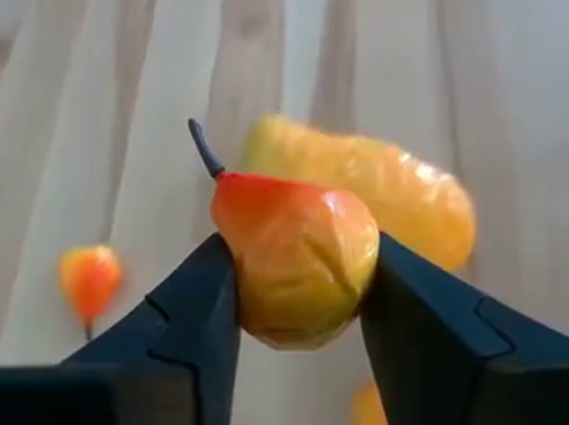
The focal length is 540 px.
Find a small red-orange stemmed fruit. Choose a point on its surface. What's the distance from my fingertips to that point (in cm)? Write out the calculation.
Where the fingertips would meet: at (308, 260), depth ~ 10.9 cm
Small red-orange stemmed fruit: at (88, 264), depth ~ 25.3 cm
Forward = object depth - fingertip depth = 25.3 - 10.9 = 14.4 cm
Right of the fingertips ~ -9.0 cm
Down from the fingertips ~ 2.7 cm
Straight-line distance = sqrt(forward**2 + right**2 + down**2) = sqrt(14.4**2 + (-9.0)**2 + 2.7**2) = 17.2 cm
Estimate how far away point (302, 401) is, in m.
0.24
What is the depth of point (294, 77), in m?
0.32
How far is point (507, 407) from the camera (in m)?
0.05
